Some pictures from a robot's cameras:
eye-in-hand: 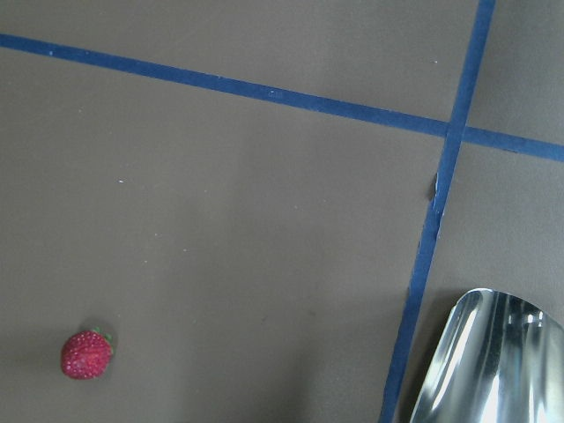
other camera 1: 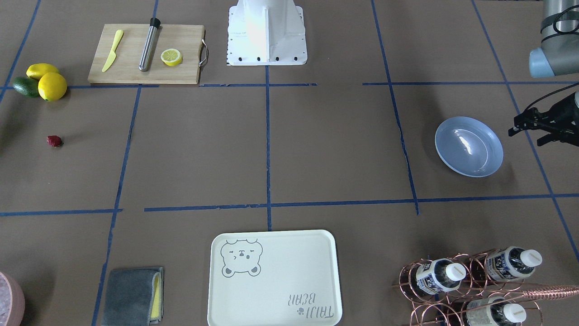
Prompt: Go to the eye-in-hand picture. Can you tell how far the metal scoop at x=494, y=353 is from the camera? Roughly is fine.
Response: 25 cm

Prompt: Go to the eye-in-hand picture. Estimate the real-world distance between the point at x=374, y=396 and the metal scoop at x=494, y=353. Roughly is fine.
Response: 8 cm

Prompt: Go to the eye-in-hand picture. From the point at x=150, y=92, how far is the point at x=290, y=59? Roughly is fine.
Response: 10 cm

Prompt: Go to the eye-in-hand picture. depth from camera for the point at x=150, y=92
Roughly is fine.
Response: 28 cm

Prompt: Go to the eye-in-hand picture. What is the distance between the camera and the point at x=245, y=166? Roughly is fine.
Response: 28 cm

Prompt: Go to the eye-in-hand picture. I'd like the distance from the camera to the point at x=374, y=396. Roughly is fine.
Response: 27 cm

